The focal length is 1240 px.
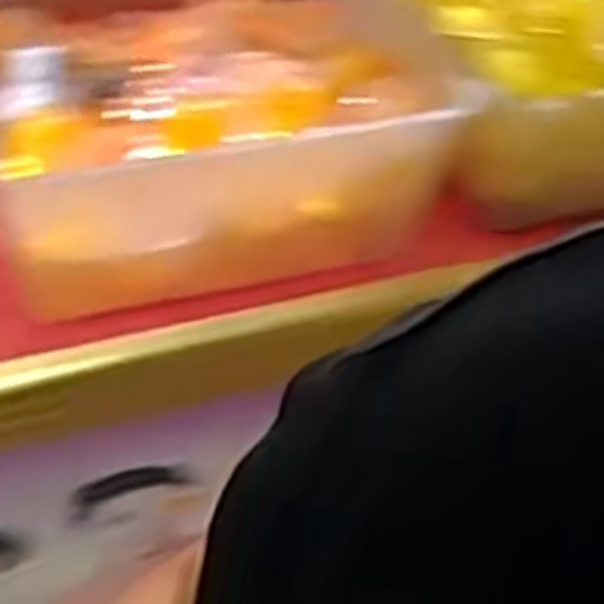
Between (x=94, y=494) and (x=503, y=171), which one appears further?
(x=94, y=494)

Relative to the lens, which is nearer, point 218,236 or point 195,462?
point 218,236

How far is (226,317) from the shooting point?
2.582 feet

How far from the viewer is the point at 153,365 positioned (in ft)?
2.567

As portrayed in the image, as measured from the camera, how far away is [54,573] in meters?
1.007

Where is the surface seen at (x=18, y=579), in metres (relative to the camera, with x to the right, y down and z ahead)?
(-0.221, 0.217, 1.002)

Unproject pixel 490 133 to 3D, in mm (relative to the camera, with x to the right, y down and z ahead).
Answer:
(120, -107, 780)

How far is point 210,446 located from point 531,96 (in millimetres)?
354

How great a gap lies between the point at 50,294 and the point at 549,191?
1.139ft

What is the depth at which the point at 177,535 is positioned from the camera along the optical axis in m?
1.005

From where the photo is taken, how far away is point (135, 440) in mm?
867

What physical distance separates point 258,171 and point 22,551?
398 millimetres

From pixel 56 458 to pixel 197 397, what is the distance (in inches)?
4.42

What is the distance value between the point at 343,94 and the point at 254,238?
0.366ft

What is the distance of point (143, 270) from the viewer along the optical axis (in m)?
0.780

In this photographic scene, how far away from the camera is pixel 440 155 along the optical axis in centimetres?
77.6

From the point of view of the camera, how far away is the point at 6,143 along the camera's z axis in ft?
2.642

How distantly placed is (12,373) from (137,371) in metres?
0.074

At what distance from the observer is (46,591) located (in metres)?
1.029

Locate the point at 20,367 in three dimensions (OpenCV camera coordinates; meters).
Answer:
(-0.169, 0.039, 0.762)

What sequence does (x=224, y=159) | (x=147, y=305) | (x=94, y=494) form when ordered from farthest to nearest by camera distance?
(x=94, y=494) → (x=147, y=305) → (x=224, y=159)

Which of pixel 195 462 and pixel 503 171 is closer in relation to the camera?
pixel 503 171

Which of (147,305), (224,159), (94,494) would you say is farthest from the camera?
(94,494)
